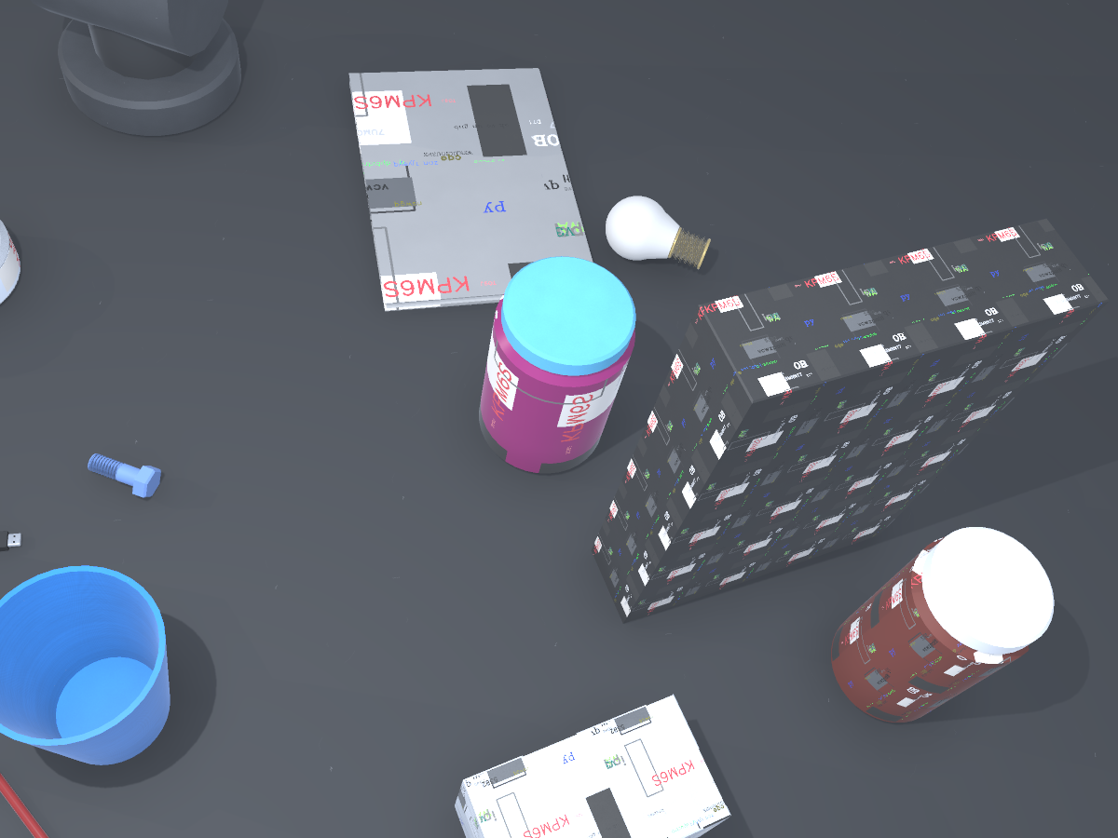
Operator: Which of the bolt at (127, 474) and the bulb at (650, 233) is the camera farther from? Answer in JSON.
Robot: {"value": "bulb"}
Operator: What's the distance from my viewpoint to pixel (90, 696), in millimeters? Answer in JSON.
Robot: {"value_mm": 604}
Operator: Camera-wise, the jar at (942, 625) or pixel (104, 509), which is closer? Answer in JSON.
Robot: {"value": "jar at (942, 625)"}
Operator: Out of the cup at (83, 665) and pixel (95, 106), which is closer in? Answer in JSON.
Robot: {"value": "cup at (83, 665)"}
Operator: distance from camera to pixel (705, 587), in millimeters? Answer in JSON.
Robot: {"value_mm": 680}
